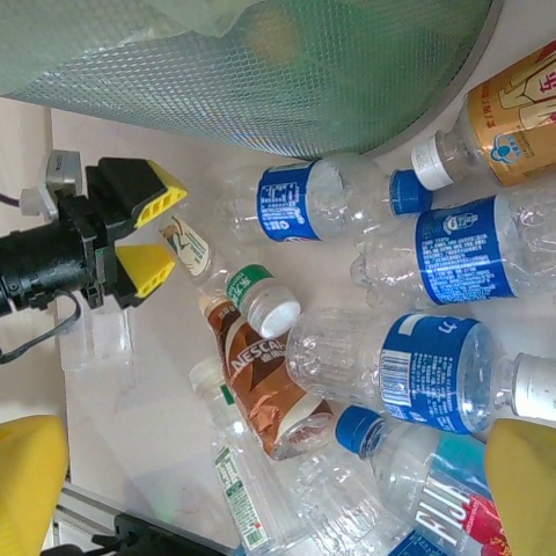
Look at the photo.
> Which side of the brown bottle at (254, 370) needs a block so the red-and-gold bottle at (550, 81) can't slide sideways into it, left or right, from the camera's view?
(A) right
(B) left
(A) right
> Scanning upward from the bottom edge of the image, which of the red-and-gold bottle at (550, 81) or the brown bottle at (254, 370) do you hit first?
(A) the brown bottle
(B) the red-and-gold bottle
(A) the brown bottle
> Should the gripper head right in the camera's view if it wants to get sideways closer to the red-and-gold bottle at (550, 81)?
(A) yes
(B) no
(A) yes
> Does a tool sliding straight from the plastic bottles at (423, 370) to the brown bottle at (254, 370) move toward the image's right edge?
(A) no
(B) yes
(A) no
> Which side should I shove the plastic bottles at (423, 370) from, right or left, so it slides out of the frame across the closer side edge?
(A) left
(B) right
(A) left
